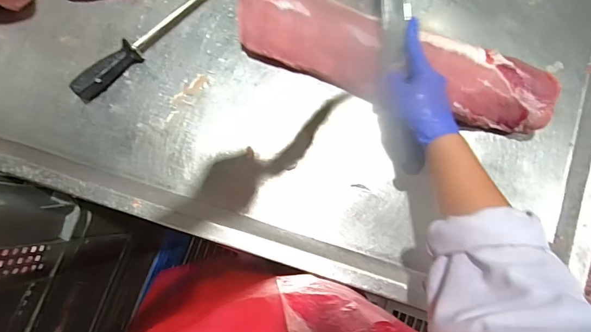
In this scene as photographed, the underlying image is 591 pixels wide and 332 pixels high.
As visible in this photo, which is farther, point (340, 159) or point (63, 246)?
point (63, 246)

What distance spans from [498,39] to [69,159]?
730mm

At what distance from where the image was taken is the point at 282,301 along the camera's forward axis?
1.242 feet

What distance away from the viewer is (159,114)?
0.63 m

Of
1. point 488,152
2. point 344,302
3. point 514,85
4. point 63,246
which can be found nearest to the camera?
point 344,302

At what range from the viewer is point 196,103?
0.63 m

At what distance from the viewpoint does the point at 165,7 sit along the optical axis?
660 mm

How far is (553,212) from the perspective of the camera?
1.882 ft

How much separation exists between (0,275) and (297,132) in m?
0.49

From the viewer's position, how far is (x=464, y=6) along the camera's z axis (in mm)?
638

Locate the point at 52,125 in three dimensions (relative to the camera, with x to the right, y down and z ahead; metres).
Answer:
(-0.392, -0.066, 0.624)

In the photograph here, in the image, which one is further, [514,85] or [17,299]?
[17,299]

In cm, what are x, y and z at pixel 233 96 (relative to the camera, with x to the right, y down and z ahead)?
(-10.2, -11.5, 63.3)

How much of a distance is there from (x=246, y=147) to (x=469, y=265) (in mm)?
366

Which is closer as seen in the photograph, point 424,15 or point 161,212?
point 161,212

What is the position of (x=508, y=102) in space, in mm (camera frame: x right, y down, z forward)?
(317, -94, 551)

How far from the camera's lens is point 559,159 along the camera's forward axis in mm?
590

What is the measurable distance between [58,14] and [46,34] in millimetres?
43

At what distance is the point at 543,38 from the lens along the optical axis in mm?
626

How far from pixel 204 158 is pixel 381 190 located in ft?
0.95

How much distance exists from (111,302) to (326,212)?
2.164 feet

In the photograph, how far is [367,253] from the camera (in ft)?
1.91

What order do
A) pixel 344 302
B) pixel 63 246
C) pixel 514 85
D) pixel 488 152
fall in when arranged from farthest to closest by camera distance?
1. pixel 63 246
2. pixel 488 152
3. pixel 514 85
4. pixel 344 302
